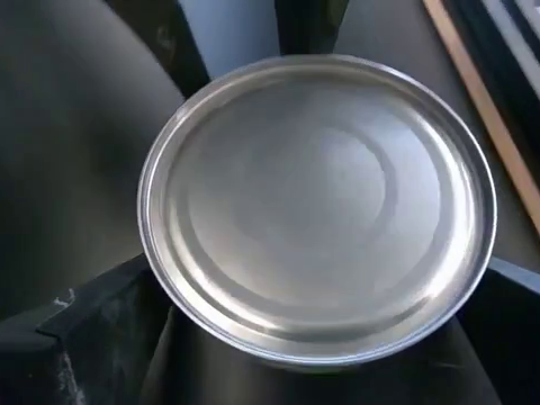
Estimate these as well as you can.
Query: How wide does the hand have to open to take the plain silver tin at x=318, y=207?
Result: Approx. 8.6 cm
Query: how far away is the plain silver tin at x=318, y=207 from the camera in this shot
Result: Approx. 9.1 cm
